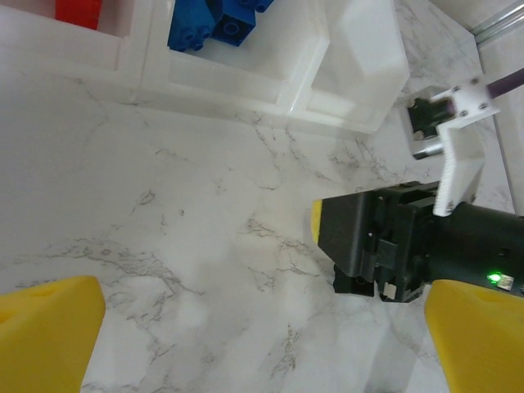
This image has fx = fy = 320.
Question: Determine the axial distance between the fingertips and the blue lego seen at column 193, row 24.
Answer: 7.8in

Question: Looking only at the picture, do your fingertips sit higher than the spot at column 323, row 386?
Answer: yes

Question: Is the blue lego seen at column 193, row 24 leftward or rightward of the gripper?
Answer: left

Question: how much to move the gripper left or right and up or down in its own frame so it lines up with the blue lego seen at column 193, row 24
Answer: left 2.1in, then up 2.6in

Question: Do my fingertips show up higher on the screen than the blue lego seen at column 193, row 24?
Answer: no

